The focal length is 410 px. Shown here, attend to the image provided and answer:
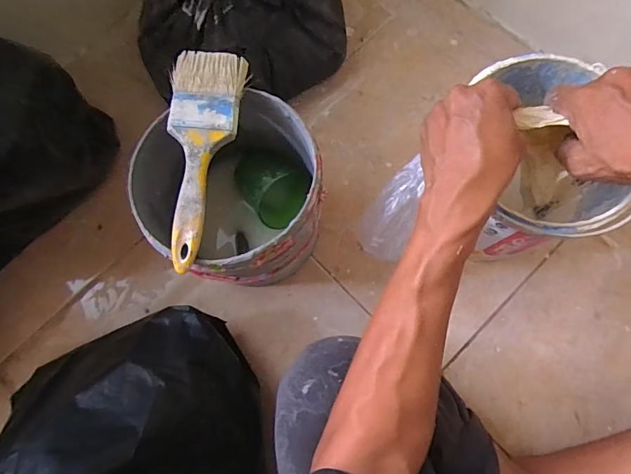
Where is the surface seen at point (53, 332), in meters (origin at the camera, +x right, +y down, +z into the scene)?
(-0.350, 0.127, 0.549)

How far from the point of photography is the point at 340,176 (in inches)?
22.25

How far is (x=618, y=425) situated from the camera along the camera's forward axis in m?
0.484

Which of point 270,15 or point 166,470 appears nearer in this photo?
point 166,470

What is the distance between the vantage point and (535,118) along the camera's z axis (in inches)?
13.66

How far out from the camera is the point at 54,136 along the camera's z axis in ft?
1.424

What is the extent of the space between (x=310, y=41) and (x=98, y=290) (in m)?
0.429

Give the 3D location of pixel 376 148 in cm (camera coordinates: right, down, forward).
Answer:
(8.6, -12.4, 57.6)

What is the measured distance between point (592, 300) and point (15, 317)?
2.494ft

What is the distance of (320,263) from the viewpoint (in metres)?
0.541

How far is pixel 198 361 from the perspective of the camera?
41.4 centimetres

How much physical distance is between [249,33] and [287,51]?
0.052 metres

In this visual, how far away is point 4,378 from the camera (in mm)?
513

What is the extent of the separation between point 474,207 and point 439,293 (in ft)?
0.220

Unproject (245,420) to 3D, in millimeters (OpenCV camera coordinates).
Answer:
(-74, 194, 433)

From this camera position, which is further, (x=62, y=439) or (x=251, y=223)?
(x=251, y=223)

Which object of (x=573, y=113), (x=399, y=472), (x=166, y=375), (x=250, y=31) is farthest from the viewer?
(x=250, y=31)

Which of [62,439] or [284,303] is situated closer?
[62,439]

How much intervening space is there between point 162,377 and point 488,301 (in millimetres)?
393

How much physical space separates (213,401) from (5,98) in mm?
348

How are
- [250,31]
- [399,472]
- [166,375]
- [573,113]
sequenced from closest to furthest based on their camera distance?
[399,472] < [573,113] < [166,375] < [250,31]

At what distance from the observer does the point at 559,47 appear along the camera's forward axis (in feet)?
1.813

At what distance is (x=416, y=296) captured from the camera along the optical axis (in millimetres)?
299
